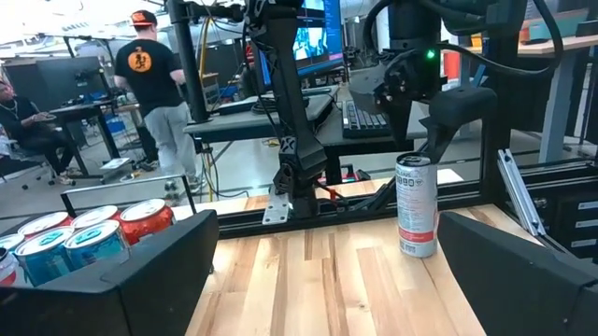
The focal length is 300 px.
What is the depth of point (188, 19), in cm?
93.7
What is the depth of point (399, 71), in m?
0.339
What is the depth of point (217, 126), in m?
0.976
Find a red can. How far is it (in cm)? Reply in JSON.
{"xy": [57, 219], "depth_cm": 39.7}
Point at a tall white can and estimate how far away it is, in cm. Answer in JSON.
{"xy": [416, 169], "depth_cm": 41.2}
